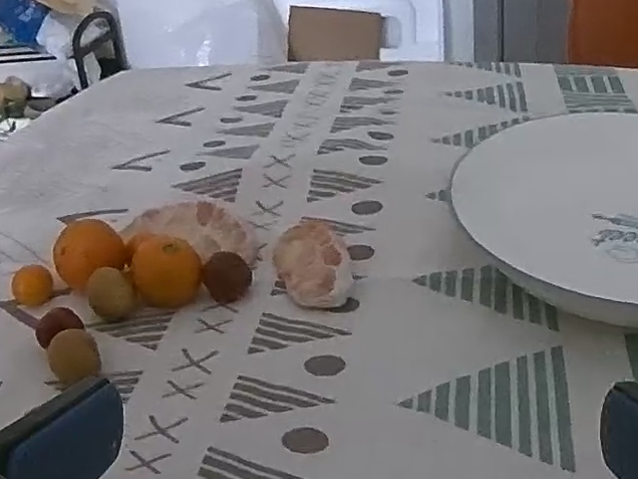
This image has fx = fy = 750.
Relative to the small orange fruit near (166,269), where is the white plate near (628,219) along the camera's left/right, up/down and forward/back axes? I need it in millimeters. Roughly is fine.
Right by 256 mm, then up by 25 mm, then forward by 39 mm.
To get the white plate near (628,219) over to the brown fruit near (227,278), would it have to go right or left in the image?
Left.
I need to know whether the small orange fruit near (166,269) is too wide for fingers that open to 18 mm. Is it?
Yep.
